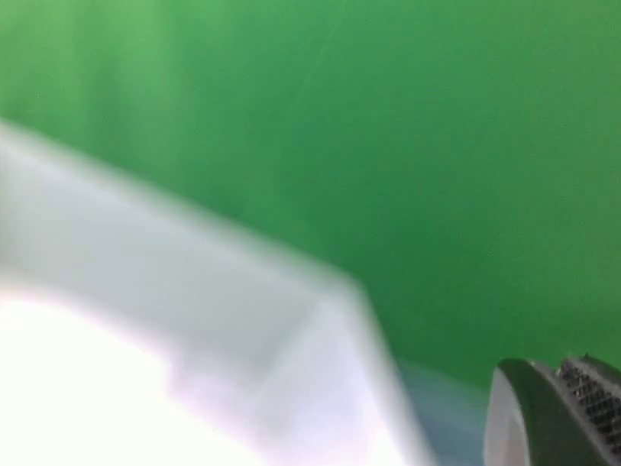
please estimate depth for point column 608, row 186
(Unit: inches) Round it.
Depth: 24 in.
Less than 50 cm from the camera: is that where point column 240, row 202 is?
No
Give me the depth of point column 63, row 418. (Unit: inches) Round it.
About 20 in.
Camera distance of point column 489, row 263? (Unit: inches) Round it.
The camera is 26 in from point column 489, row 263.
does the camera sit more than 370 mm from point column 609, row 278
Yes
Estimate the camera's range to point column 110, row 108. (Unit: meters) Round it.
It's 0.61 m away.
